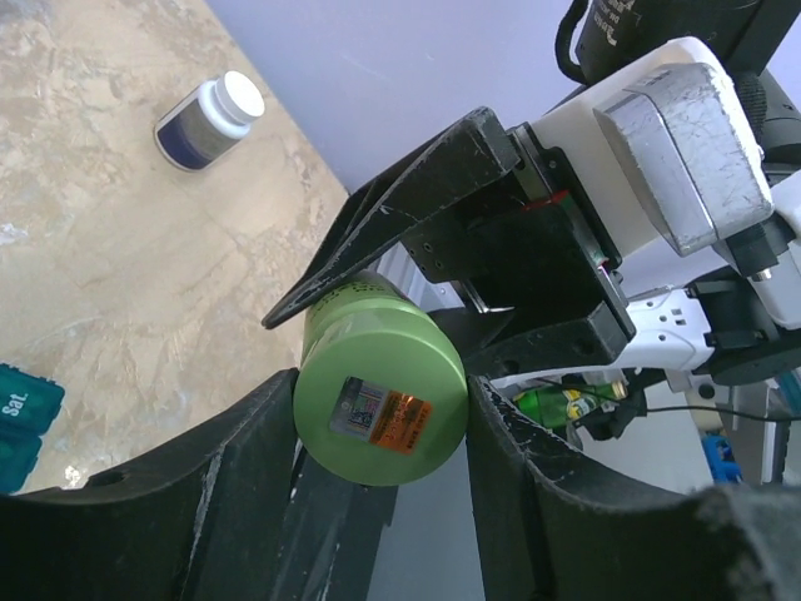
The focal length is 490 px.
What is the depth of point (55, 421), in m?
0.28
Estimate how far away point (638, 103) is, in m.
0.11
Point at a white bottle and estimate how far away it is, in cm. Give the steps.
Pixel: (215, 115)
Opposite edges: (167, 156), (253, 85)
Apparent size = sqrt((253 - 167)**2 + (156 - 85)**2) = 112 px
Actual size ~ 9.4 cm
Distance = focal length * actual size / apparent size = 490 * 9.4 / 112 = 41.1 cm
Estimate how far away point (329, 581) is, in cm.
39.2
